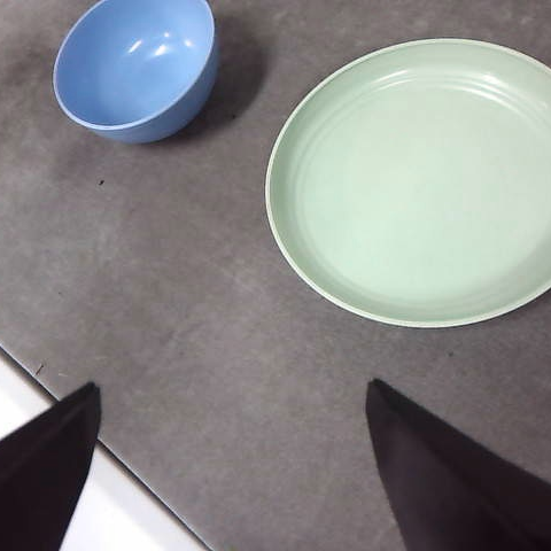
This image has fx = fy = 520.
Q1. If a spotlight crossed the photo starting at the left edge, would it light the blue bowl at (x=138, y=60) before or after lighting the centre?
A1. Before.

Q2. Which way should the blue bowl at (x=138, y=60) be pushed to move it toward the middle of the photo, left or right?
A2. Right.

